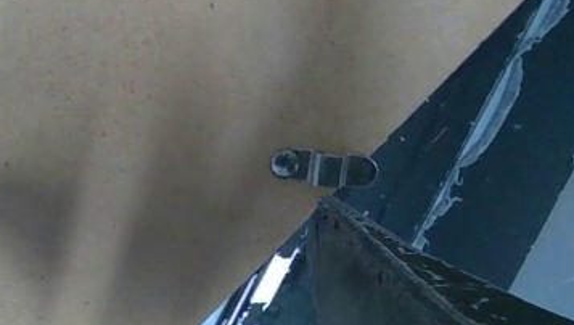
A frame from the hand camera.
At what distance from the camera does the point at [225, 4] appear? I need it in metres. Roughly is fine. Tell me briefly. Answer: Maybe 0.14 m.
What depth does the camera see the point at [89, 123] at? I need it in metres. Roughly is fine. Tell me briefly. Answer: Somewhere near 0.14 m.
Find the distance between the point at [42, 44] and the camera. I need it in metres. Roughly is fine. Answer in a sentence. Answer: I'd say 0.14 m.
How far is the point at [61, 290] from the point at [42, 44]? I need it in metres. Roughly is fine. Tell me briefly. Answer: About 0.06 m, straight-line.
